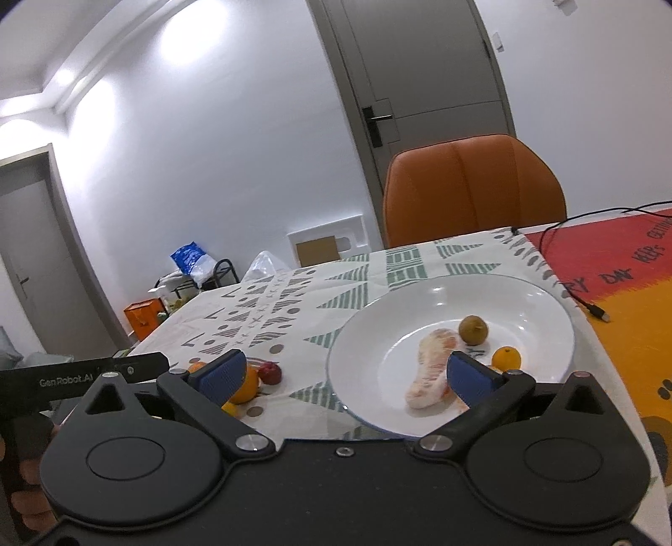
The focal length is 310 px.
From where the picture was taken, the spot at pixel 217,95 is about 1585mm away.
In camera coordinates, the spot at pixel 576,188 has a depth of 982mm.
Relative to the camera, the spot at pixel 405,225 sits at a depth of 719mm.
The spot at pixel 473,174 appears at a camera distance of 744mm.
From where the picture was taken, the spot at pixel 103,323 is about 2246mm away.
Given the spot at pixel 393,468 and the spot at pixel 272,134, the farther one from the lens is the spot at pixel 272,134.
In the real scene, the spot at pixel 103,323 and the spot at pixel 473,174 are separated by 3058mm, point to point.
